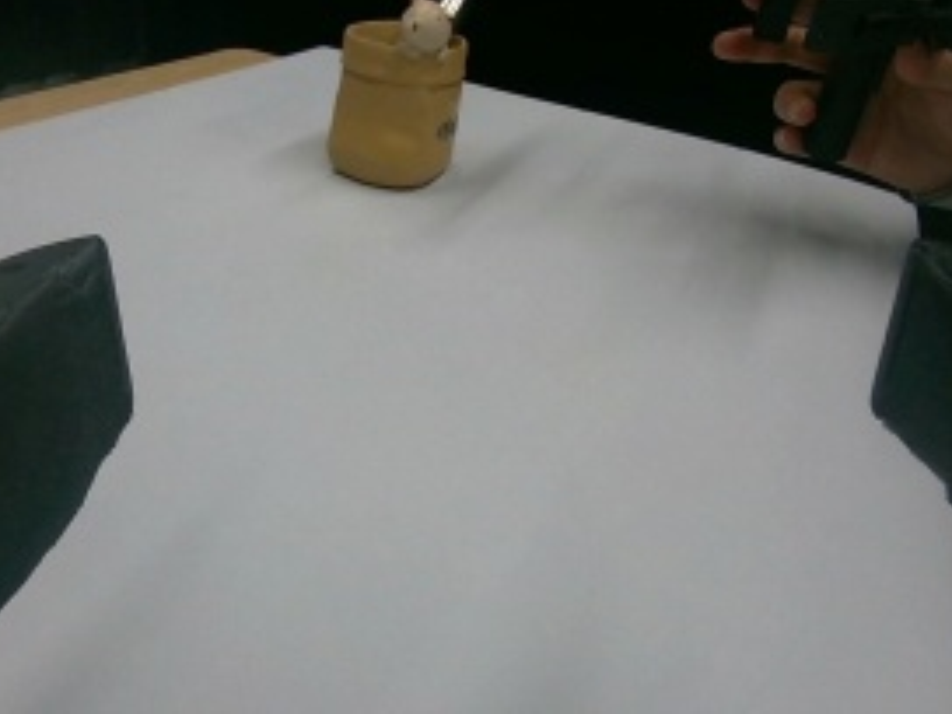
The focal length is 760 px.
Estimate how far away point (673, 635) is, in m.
0.201
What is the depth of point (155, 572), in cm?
19.9
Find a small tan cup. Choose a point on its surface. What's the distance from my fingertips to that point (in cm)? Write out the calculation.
Where the fingertips would meet: at (516, 307), depth ≈ 11.2 cm
Small tan cup: at (393, 124), depth ≈ 42.0 cm
Forward = object depth - fingertip depth = 42.0 - 11.2 = 30.8 cm
Right of the fingertips ≈ -4.0 cm
Down from the fingertips ≈ -9.6 cm
Total distance = sqrt(forward^2 + right^2 + down^2) = sqrt(30.8^2 + (-4.0)^2 + (-9.6)^2) = 32.5 cm
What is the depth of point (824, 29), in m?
0.303
